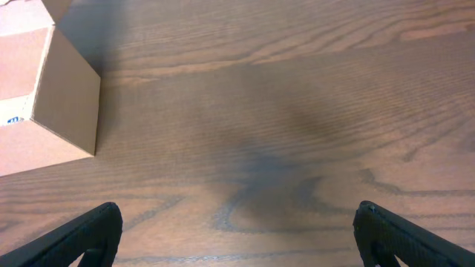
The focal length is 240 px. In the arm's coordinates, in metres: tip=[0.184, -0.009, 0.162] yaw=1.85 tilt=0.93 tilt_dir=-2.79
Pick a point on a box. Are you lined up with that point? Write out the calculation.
Box: at (50, 81)
Going straight down, the gripper lands at: (250, 246)
Gap right in the image ≈ -0.208 m
Gap up in the image ≈ 0.153 m
Image right, in the arm's axes = (cos(yaw), sin(yaw)) = (cos(1.85), sin(1.85)) = (-0.276, 0.961)
Image up, in the arm's axes = (-sin(yaw), cos(yaw)) = (-0.961, -0.276)
Move = gap right × image right + gap up × image up = -0.208 × (-0.276, 0.961) + 0.153 × (-0.961, -0.276) = (-0.090, -0.242) m
Goal = tip + move = (0.184, -0.009) + (-0.090, -0.242) = (0.094, -0.251) m
Distance to move = √((-0.090)² + (-0.242)²) = 0.258 m
Lined up (within 0.02 m)? 0.258 ≥ 0.02, so no
